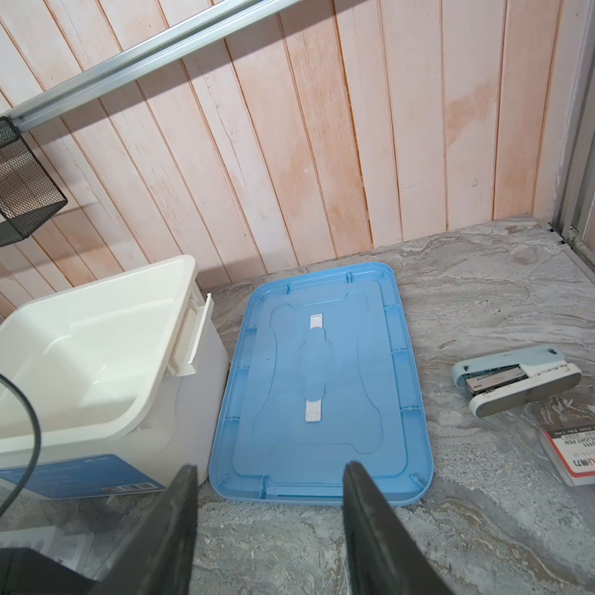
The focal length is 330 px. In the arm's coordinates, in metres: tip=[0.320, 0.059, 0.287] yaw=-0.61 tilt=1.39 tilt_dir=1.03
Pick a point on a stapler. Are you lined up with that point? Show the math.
Stapler: at (508, 379)
Spot straight below the gripper: below the picture
Offset right in the picture: about 0.170 m
Offset up in the picture: about 0.169 m
Picture right, in the arm's axes = (cos(yaw), sin(yaw)) = (cos(-0.61), sin(-0.61)) = (0.820, -0.573)
Picture up, in the arm's axes = (-sin(yaw), cos(yaw)) = (0.573, 0.820)
Move = offset right * picture right + offset up * picture up = 0.170 * (0.820, -0.573) + 0.169 * (0.573, 0.820) = (0.236, 0.041) m
New position = tip + move = (0.320, 0.059) + (0.236, 0.041) = (0.556, 0.100) m
Length of the move = sqrt(0.236^2 + 0.041^2) = 0.240 m
Lined up (within 0.02 m)? 0.240 >= 0.02, so no
